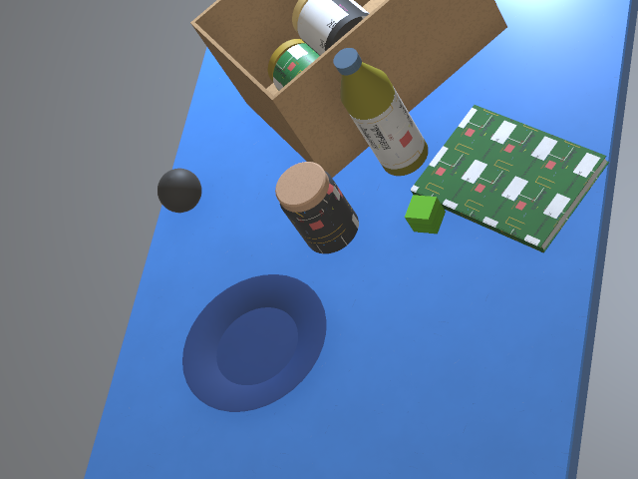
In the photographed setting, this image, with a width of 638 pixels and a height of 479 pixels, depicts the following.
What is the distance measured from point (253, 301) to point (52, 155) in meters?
1.589

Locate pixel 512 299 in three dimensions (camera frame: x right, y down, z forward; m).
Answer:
(0.219, 0.068, 2.019)

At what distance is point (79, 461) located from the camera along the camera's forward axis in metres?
3.185

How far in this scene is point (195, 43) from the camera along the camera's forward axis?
3671mm

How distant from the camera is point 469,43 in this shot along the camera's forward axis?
7.313ft

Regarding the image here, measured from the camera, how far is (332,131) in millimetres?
2183

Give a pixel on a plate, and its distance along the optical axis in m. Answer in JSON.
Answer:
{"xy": [254, 342], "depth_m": 2.127}

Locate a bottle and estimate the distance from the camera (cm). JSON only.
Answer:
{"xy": [380, 115], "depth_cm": 209.4}

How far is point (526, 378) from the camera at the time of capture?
1954 mm

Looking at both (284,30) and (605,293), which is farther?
(605,293)

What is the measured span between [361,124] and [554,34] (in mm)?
288

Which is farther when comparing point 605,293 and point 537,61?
point 605,293

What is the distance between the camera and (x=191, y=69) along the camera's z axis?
3632 mm

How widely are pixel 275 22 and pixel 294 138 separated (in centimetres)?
19.3

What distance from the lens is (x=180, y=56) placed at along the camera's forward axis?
3.667 metres

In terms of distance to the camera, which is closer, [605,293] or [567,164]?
[567,164]

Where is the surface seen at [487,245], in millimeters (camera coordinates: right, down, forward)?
(196, 8, 2074)

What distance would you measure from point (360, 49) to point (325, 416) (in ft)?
1.447

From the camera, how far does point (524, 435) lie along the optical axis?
1.915 meters
